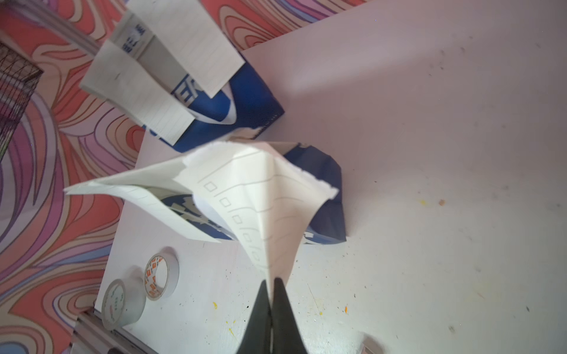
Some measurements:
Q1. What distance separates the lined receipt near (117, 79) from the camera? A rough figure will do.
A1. 292 mm

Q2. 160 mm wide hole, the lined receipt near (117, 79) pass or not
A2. yep

